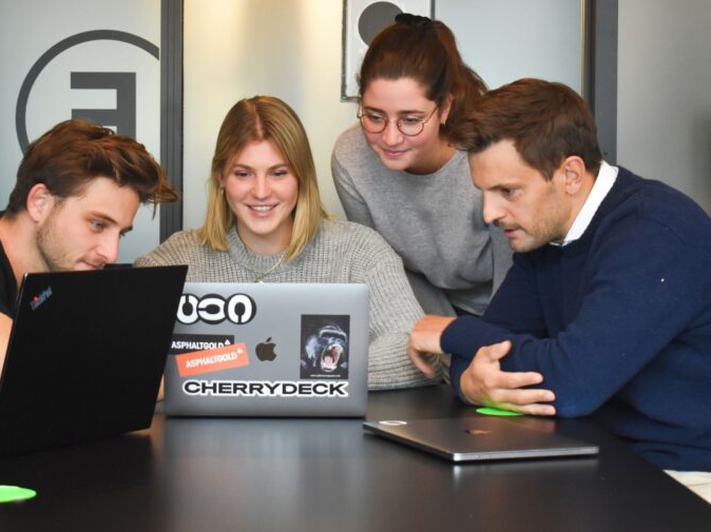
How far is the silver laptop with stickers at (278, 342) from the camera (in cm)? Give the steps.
Edges: (169, 351), (367, 351)
Real span ≈ 30.3 cm
Span in the image = 367 - 169 = 198 px
Focal length ≈ 1060 px
Distance from the camera = focal length * real span / span in the image = 1060 * 30.3 / 198 = 162.2 cm
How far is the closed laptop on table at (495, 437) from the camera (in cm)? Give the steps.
Edges: (363, 423), (598, 453)
Real span ≈ 30.4 cm
Span in the image = sqrt((598 - 363)^2 + (453 - 423)^2) = 237 px
Distance from the camera = focal length * real span / span in the image = 1060 * 30.4 / 237 = 136.0 cm
